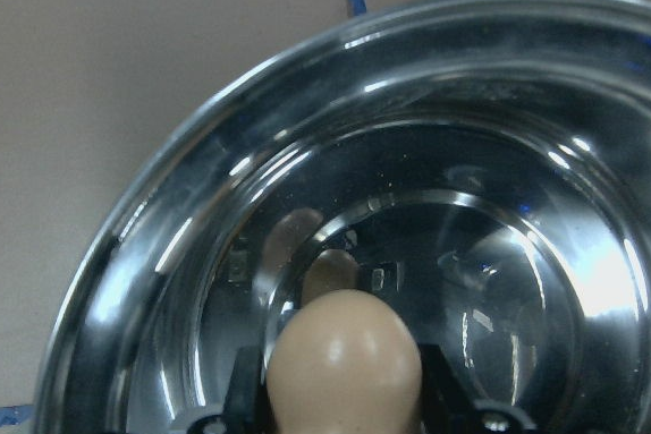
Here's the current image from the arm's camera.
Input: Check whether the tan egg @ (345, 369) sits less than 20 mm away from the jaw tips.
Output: Nope
